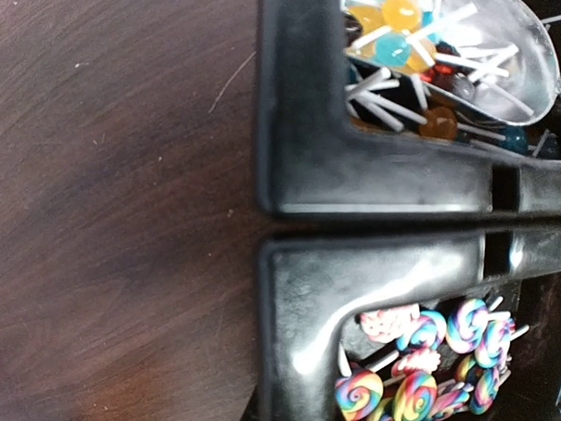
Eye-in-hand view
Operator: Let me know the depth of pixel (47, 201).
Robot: 16.0 centimetres from the camera.
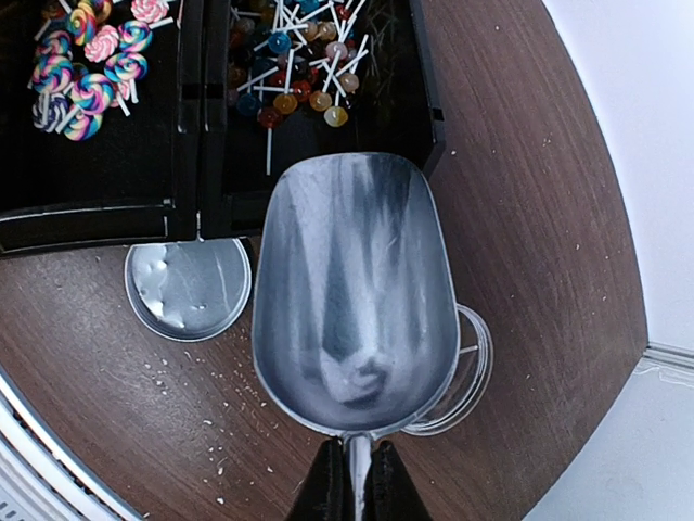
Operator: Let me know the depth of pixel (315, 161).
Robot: 13.5 centimetres from the camera.
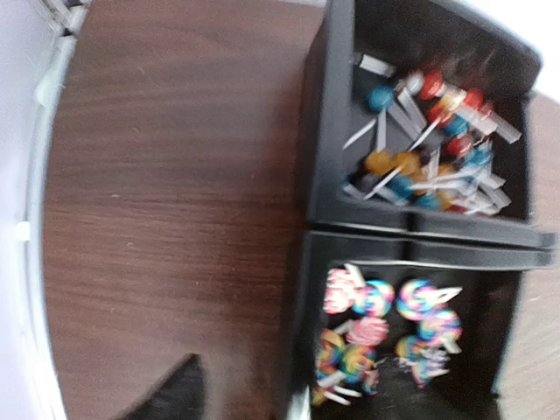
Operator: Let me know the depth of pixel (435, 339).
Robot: 16.7 centimetres from the camera.
